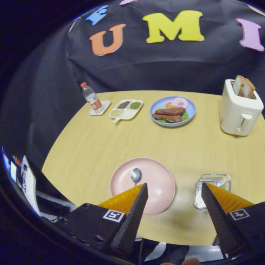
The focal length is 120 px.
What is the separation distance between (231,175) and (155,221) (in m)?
0.278

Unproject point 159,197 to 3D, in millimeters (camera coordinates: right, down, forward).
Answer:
(58, 208, 278)

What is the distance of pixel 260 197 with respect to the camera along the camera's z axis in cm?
13.0

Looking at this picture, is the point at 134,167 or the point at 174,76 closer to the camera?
the point at 134,167

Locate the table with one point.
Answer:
[90,147]

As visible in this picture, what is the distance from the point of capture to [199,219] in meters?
0.191

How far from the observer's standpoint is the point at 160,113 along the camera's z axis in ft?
1.551

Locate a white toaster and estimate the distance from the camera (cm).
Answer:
(239, 110), 23.7 cm

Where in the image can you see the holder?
(213, 180)

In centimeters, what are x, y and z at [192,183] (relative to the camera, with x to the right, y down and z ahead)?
(16.1, 17.0, 27.7)

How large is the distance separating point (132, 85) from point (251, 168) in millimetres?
887

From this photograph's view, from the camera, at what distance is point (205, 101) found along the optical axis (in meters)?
0.487

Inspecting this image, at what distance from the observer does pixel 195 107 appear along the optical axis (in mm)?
444

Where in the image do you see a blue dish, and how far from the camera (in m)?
(173, 110), 0.459 m

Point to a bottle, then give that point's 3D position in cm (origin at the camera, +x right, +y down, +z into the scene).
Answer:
[91,96], at (-24.0, -21.3, 58.8)

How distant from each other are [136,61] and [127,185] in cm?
77.5

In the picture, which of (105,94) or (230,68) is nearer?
(230,68)

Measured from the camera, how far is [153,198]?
0.927 feet

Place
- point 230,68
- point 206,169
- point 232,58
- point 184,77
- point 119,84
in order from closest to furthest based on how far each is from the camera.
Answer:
point 206,169 < point 232,58 < point 230,68 < point 184,77 < point 119,84

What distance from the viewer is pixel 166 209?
0.250 metres

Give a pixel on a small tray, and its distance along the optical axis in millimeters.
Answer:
(125, 109), 588 millimeters

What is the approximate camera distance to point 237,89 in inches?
10.27

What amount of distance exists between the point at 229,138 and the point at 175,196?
0.305 m
